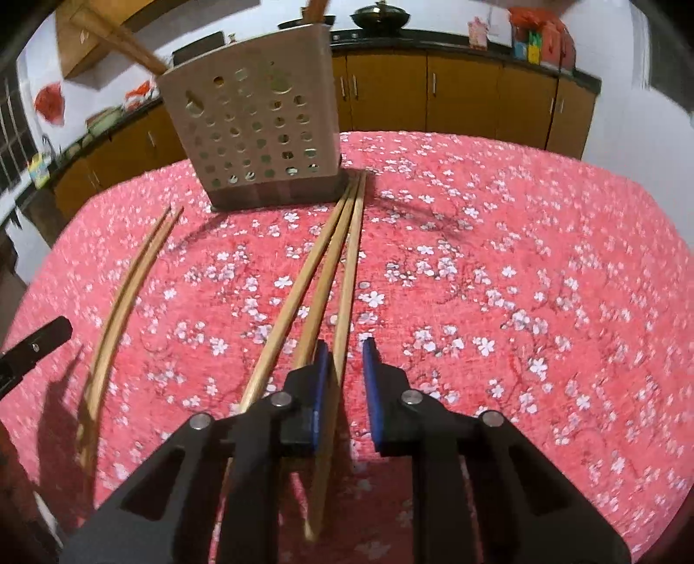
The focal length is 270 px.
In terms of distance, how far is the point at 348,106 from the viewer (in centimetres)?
109.4

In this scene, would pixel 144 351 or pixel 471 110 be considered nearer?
pixel 144 351

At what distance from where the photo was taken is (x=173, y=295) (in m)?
0.167

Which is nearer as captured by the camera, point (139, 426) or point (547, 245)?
point (139, 426)

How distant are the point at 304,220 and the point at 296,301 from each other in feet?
0.258

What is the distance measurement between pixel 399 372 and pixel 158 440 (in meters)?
0.136

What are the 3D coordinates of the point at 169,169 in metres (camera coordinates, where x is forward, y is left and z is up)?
(0.332, 0.285, 0.182)

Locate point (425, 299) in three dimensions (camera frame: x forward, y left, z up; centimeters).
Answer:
(14.7, -4.5, -0.9)

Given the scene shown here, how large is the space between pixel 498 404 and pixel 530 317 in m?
0.058

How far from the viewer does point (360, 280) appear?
16.0cm

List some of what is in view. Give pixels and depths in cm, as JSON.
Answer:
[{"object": "tablecloth", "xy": [521, 282], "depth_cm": 14.6}]

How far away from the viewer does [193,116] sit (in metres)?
0.149

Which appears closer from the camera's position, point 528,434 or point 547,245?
point 528,434

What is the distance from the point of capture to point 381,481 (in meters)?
0.090

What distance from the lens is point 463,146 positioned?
0.279 meters

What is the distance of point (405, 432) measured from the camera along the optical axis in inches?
2.58

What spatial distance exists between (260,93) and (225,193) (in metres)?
0.100

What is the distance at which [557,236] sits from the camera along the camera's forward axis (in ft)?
0.560
